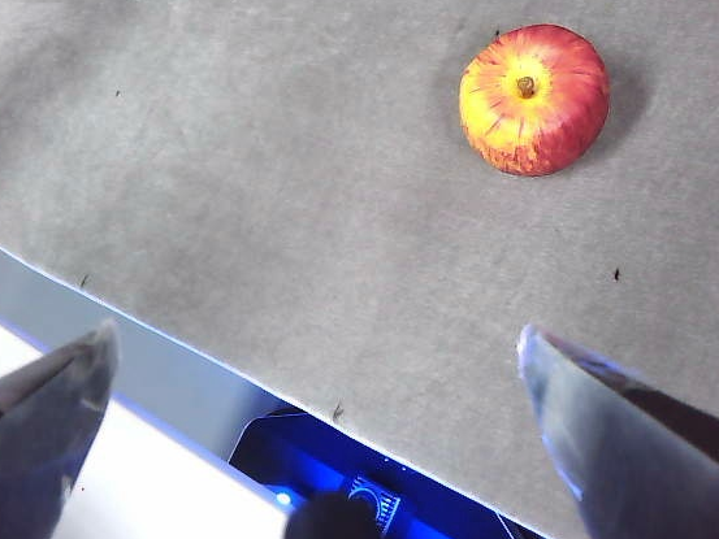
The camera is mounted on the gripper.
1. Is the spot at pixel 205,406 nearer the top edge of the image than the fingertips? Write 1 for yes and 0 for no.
0.
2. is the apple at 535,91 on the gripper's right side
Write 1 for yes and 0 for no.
1
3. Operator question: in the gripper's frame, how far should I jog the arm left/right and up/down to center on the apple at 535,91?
0.101 m to the right, 0.032 m up.
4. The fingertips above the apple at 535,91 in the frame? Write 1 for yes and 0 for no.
0.
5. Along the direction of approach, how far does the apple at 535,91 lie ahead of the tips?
Roughly 0.169 m.
